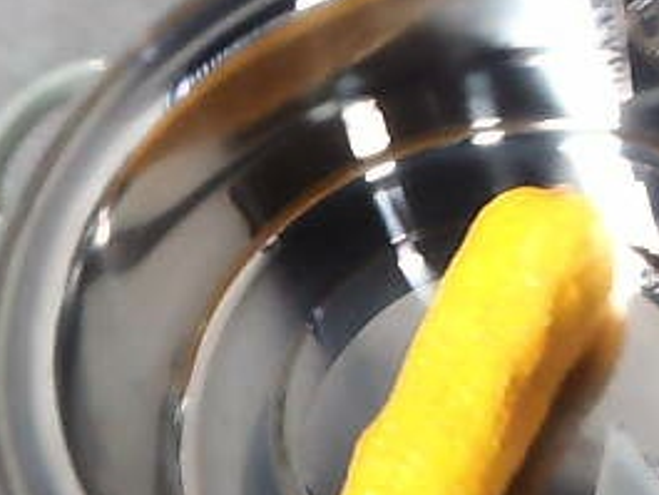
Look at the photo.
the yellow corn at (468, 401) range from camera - 28 cm.
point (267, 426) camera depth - 35 cm.
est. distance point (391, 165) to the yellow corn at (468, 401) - 11 cm.
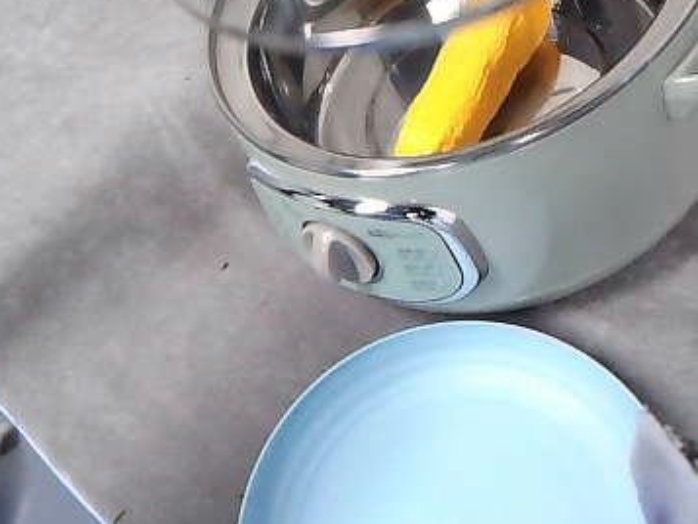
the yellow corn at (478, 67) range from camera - 43 cm.
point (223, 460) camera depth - 47 cm.
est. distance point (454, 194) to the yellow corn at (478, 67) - 10 cm.
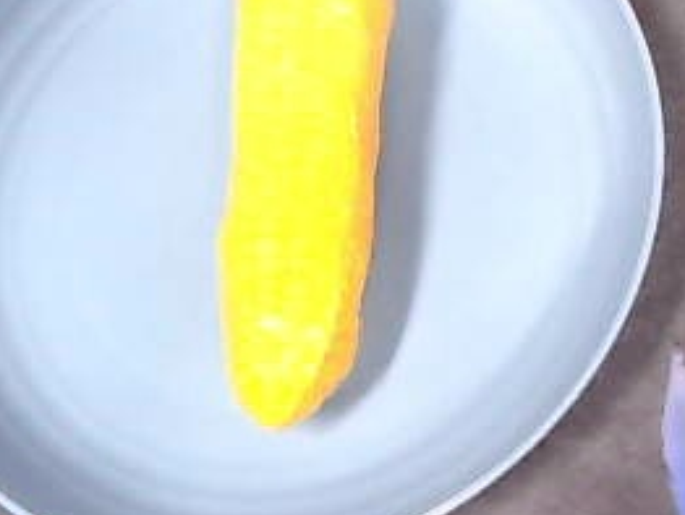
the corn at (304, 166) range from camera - 27 cm.
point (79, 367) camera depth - 30 cm.
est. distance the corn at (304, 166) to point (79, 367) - 8 cm.
